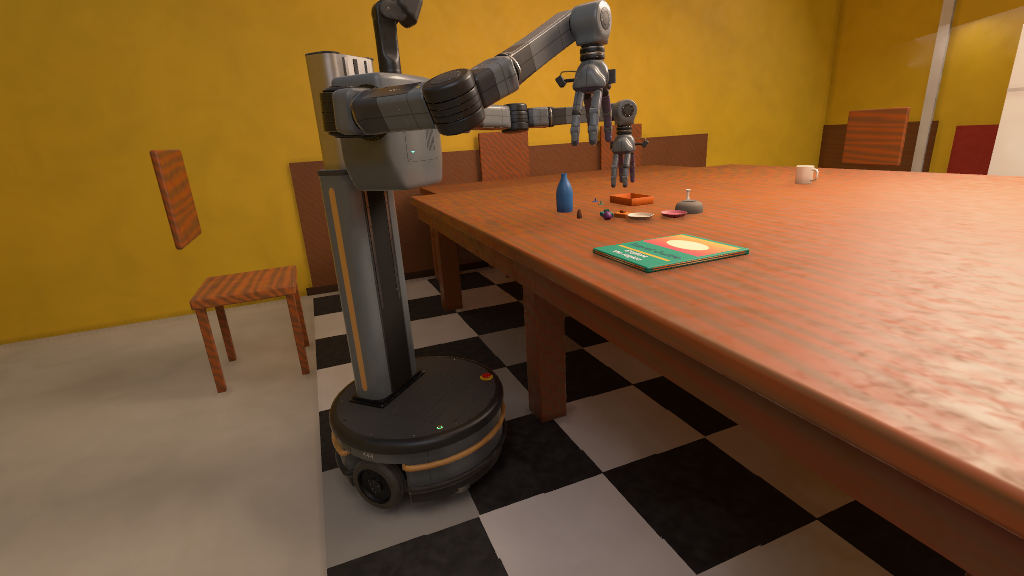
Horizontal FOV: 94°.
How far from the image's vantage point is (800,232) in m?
1.526

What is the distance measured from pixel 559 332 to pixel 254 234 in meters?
2.706

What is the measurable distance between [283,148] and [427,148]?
2530 millimetres

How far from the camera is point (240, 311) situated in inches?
136.71

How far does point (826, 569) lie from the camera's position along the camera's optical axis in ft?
4.013

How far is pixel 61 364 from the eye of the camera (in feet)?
9.034

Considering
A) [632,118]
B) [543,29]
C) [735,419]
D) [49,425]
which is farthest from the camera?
[49,425]

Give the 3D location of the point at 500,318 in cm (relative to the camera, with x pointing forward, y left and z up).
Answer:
(301.7, 7.2, -19.1)

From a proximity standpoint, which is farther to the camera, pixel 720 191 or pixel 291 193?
pixel 291 193

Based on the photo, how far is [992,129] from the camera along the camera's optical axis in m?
4.065

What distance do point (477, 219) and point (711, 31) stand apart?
3.779 metres

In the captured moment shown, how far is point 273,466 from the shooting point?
5.784 feet

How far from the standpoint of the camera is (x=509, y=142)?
13.061 feet

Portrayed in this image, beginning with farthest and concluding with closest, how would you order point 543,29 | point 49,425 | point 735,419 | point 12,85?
1. point 12,85
2. point 49,425
3. point 543,29
4. point 735,419

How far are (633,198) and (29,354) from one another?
12.068ft

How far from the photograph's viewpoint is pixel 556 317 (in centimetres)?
180.6

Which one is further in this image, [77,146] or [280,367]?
[77,146]

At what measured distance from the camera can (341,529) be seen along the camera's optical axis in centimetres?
144.2

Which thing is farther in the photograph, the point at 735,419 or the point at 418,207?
the point at 418,207

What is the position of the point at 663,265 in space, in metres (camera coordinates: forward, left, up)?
(1.207, -0.380, 0.056)

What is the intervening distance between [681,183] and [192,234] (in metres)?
2.669

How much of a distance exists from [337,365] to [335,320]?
71.3 centimetres

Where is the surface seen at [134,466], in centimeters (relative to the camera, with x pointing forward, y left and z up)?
(181.0, 142.1, -67.2)
